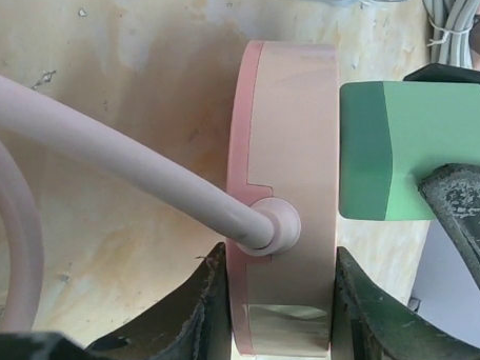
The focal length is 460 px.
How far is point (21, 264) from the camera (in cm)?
11.5
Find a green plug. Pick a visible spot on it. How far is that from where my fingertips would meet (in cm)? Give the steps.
Where the fingertips would meet: pixel (282, 255), depth ≈ 14.9 cm
Green plug: pixel (418, 126), depth ≈ 12.5 cm
Forward = object depth − fingertip depth = 12.5 − 14.9 = -2.4 cm
Right of the fingertips ≈ 3.8 cm
Down from the fingertips ≈ -3.8 cm
Total distance = √(forward² + right² + down²) = √((-2.4)² + 3.8² + (-3.8)²) = 5.9 cm
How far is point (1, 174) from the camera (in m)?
0.106
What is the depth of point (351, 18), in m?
0.256
